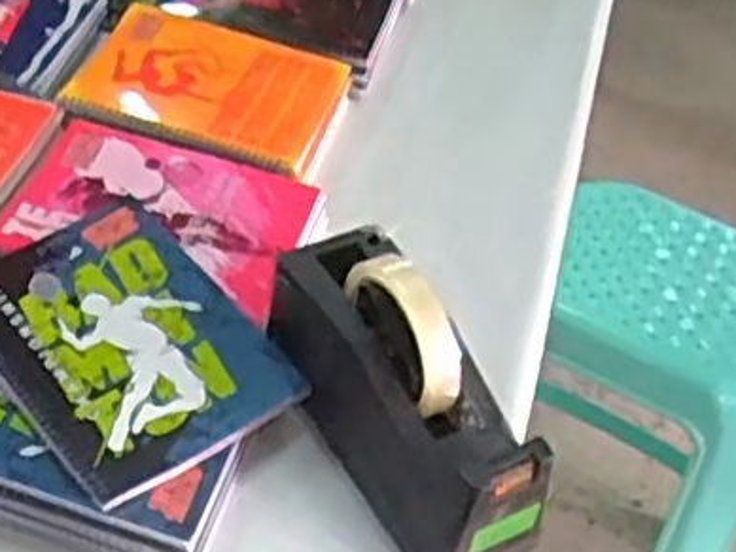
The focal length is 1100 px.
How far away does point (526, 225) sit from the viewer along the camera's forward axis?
1044 millimetres

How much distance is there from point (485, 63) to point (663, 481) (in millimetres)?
766

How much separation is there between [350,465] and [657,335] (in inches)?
20.95

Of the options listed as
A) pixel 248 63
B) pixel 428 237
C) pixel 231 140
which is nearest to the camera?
pixel 231 140

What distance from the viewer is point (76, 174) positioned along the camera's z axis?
0.733 meters

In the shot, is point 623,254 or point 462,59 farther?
point 623,254

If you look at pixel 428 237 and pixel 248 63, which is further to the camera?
pixel 428 237

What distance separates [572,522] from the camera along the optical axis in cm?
153.9

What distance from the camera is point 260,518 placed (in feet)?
1.986

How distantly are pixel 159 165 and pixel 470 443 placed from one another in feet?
1.011

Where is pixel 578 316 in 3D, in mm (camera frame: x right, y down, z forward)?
(199, 38, 1071)

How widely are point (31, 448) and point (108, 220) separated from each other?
0.528ft

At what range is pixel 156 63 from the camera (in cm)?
82.6

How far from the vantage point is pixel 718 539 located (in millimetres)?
1143

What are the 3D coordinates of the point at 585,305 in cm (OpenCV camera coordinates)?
(20.8, 2.8, 108.3)

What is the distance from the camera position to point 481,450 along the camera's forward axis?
569 mm

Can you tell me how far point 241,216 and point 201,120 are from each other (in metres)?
0.096

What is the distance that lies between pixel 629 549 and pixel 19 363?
109.0 centimetres

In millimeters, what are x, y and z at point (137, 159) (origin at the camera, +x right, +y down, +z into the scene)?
(-159, -80, 747)

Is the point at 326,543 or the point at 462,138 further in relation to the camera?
the point at 462,138

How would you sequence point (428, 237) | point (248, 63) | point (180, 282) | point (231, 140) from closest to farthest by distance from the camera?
point (180, 282)
point (231, 140)
point (248, 63)
point (428, 237)

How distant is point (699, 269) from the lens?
3.742 ft

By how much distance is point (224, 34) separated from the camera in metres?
0.848
